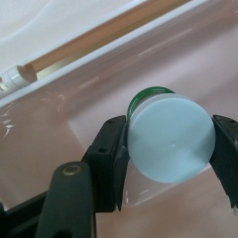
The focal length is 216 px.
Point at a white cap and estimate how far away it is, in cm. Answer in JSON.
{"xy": [172, 138], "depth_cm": 9.4}
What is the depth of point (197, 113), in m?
0.09
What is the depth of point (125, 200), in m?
0.25
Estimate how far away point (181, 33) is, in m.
0.21
